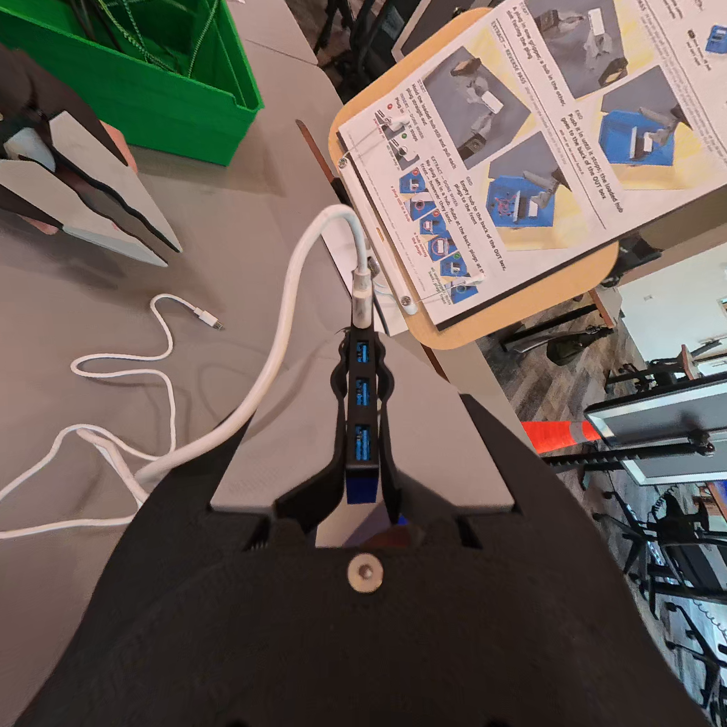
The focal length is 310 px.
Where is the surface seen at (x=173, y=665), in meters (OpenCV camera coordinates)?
(-0.025, 0.040, 0.040)

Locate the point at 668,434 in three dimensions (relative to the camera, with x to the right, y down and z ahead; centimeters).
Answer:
(65.1, 15.1, 65.1)

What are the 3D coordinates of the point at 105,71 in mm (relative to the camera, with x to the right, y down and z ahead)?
(-230, -260, 272)

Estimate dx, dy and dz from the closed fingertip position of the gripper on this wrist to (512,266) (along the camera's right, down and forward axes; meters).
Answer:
(0.171, -0.096, 0.196)

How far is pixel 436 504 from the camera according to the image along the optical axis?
0.065 meters

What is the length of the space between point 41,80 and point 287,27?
26.29 inches

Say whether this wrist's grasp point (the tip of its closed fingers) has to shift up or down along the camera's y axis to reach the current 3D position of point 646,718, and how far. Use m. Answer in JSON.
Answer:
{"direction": "down", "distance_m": 0.057}

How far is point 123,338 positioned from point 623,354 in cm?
625.8

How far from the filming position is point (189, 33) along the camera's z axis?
1.384 feet

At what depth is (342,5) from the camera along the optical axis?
2285mm

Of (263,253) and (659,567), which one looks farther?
(659,567)

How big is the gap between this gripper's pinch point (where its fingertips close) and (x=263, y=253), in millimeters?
322

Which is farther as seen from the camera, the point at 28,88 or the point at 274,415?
the point at 28,88

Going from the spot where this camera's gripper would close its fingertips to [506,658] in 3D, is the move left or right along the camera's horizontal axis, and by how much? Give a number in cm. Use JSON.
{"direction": "right", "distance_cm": 2.0}

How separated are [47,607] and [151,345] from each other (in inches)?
8.12

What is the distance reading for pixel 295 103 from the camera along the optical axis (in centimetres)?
55.9

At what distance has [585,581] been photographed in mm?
52

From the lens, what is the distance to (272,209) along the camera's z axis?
0.445 m

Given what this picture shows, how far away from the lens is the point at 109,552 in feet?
0.775

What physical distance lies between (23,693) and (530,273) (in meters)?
0.532

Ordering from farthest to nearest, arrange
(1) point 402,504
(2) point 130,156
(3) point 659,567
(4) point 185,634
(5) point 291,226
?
(3) point 659,567
(5) point 291,226
(2) point 130,156
(1) point 402,504
(4) point 185,634

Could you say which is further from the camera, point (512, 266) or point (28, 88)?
point (512, 266)

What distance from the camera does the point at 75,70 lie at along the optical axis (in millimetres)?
265

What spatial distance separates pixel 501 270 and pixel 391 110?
0.785ft

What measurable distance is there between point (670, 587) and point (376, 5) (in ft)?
16.966

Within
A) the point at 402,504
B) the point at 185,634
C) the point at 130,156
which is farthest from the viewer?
the point at 130,156

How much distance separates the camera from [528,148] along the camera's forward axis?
0.333 meters
